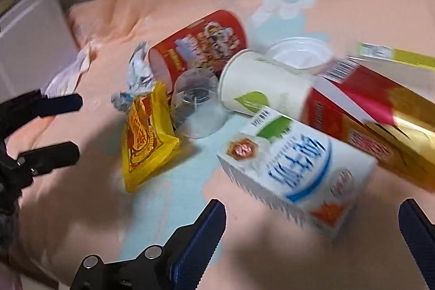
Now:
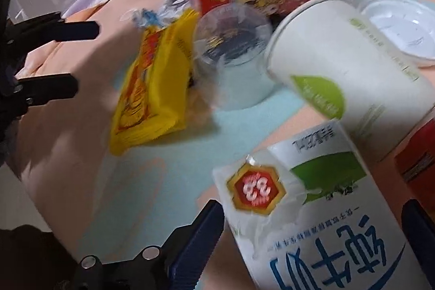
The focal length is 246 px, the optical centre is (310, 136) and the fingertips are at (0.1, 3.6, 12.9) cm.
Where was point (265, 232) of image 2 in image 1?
[258, 163]
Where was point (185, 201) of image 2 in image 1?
[194, 195]
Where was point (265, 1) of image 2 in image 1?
[206, 65]
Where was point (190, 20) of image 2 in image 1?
[161, 88]
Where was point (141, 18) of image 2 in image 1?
[120, 98]
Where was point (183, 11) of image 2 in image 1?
[152, 85]
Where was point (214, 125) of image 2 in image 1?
[196, 148]
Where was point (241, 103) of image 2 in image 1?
[209, 131]
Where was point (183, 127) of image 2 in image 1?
[178, 152]
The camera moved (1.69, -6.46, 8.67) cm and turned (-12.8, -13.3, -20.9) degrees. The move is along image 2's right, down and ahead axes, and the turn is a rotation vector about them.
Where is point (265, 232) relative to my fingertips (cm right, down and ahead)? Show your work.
In image 1: (258, 163)
Lens distortion: small
Corrected for the turn = (258, 163) rotated by (12.8, 13.3, 20.9) degrees = (319, 99)
Parallax in y = 99 − 232 = -133 px
Pixels from centre = 99 − 136 = -37 px
Depth = (focal length × move down − pixels from centre × move ahead) ÷ parallax = (246 × (-6.46) − (-37) × 8.67) ÷ (-133) = (-1589.16 − (-320.79)) ÷ (-133) = -1268.37 ÷ (-133) = 9.5 cm
Right of the camera ≈ -1.9 cm
Down from the camera ≈ 4.0 cm
From the fingertips = (right, down, depth) − fingertips = (-1.9, 4.0, 9.5) − (0.1, 3.6, 12.9) = (-2.0, 0.4, -3.4) cm
Between the fingers? maybe
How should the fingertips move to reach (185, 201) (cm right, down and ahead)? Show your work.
In image 1: (194, 195)
Lens distortion: large, but it has little effect on this depth
Corrected for the turn = (194, 195) rotated by (12.8, 13.3, 20.9) degrees = (255, 106)
Parallax in y = 106 − 201 = -95 px
Pixels from centre = 106 − 136 = -30 px
Depth = (focal length × move down − pixels from centre × move ahead) ÷ parallax = (246 × (-6.46) − (-30) × 8.67) ÷ (-95) = (-1589.16 − (-260.1)) ÷ (-95) = -1329.06 ÷ (-95) = 14.0 cm
Right of the camera ≈ -8.0 cm
Down from the camera ≈ 4.2 cm
From the fingertips = (right, down, depth) − fingertips = (-8.0, 4.2, 14.0) − (0.1, 3.6, 12.9) = (-8.1, 0.6, 1.1) cm
Between the fingers? no
